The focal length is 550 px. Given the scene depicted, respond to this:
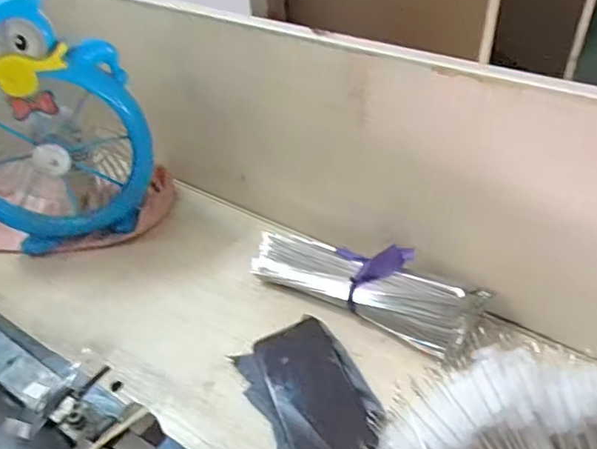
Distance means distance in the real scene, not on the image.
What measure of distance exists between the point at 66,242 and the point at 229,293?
25.3 cm

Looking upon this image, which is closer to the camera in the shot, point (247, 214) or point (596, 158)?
point (596, 158)

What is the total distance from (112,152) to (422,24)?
5.448 ft

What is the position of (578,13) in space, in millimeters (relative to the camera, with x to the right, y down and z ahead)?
(1079, -808, 2150)

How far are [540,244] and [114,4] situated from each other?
1.747ft

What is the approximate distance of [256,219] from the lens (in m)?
0.755

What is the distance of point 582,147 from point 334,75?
0.242 meters

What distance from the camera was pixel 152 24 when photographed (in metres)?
0.675

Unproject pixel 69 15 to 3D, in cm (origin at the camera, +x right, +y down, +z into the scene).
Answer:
(-24.7, -22.4, 61.6)

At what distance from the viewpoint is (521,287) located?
0.554 m

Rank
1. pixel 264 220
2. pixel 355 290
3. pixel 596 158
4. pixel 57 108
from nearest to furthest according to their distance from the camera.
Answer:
pixel 596 158 < pixel 355 290 < pixel 57 108 < pixel 264 220

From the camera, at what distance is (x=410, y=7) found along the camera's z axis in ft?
6.815

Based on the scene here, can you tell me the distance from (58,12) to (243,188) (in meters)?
0.292

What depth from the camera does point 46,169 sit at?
654mm

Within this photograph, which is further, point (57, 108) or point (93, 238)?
point (93, 238)

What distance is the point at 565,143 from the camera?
467mm

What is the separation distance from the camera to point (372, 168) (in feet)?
1.979

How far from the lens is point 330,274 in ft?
2.001

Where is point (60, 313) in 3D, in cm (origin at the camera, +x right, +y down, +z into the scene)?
(-29.7, 11.1, 68.8)

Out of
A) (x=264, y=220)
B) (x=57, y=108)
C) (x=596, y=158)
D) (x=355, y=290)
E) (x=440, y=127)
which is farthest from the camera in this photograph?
(x=264, y=220)

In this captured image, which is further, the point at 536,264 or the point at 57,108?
the point at 57,108

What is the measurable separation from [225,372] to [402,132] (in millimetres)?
311

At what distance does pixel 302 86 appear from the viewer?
604 mm
